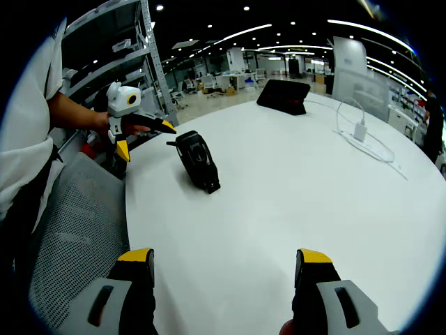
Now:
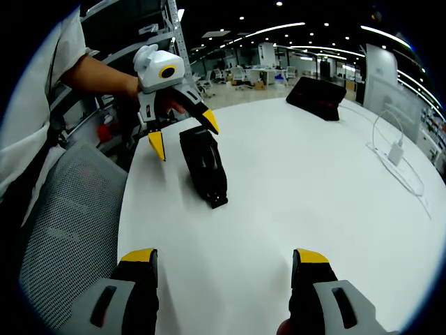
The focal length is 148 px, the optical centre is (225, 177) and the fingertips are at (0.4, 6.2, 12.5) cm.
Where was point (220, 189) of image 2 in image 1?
[213, 178]
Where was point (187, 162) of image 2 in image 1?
[182, 161]
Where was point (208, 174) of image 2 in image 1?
[202, 168]
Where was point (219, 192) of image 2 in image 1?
[213, 180]
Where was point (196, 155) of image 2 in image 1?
[192, 152]
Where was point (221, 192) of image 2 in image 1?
[215, 180]
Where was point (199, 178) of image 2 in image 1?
[196, 171]
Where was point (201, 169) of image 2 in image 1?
[197, 163]
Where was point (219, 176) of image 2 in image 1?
[211, 169]
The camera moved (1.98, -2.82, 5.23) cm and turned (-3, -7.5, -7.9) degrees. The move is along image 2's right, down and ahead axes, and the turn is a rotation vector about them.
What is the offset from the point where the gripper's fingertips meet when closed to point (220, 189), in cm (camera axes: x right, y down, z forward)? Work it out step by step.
Match in image 1: (213, 178)
Lens distortion: small
Without the rotation = (213, 178) rotated by (3, 7.5, 7.9) degrees = (233, 170)
Parallax in y = 170 - 189 = -19 px
Pixels from centre = 170 - 177 = -7 px
Depth = (focal length × move down - pixels from centre × move ahead) / parallax = (148 × (-2.82) - (-7) × 5.23) / (-19) = (-417.36 - (-36.61)) / (-19) = -380.75 / (-19) = 20.0 cm
Right of the camera = (x - centre x) × depth / focal length = (220 - 225) × 20.0 / 148 = -0.7 cm
Down from the camera = (y - centre y) × depth / focal length = (189 - 177) × 20.0 / 148 = 1.6 cm
Offset = (right, down, depth) - fingertips = (-0.7, 1.6, 20.0) - (0.4, 6.2, 12.5) = (-1.1, -4.6, 7.5) cm
Would the fingertips close on that exact spot? no
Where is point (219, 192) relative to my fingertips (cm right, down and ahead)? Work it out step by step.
Match in image 1: (213, 180)
Lens distortion: small
Without the rotation = (213, 180) rotated by (3, 7.5, 7.9) degrees = (233, 172)
Parallax in y = 172 - 192 = -20 px
Pixels from centre = 172 - 177 = -5 px
Depth = (focal length × move down - pixels from centre × move ahead) / parallax = (148 × (-2.82) - (-5) × 5.23) / (-20) = (-417.36 - (-26.15)) / (-20) = -391.21 / (-20) = 19.6 cm
Right of the camera = (x - centre x) × depth / focal length = (219 - 225) × 19.6 / 148 = -0.8 cm
Down from the camera = (y - centre y) × depth / focal length = (192 - 177) × 19.6 / 148 = 2.0 cm
Offset = (right, down, depth) - fingertips = (-0.8, 2.0, 19.6) - (0.4, 6.2, 12.5) = (-1.2, -4.2, 7.1) cm
Would the fingertips close on that exact spot? no
